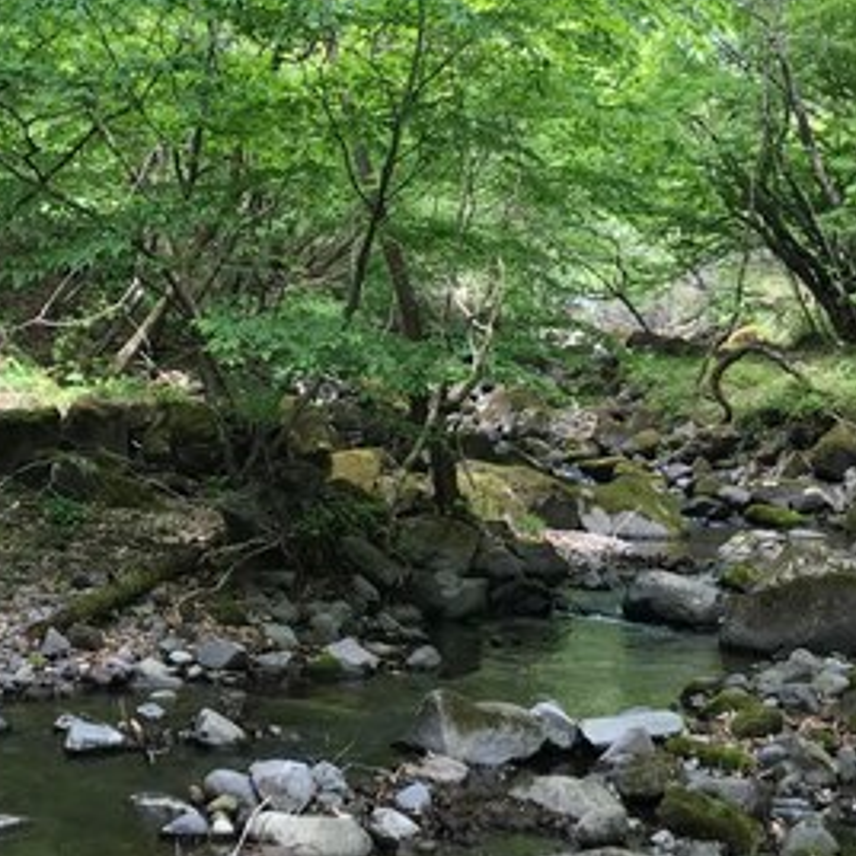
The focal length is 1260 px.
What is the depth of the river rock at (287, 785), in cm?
603.9
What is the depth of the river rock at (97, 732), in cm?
681.2
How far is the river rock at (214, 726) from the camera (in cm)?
697.9
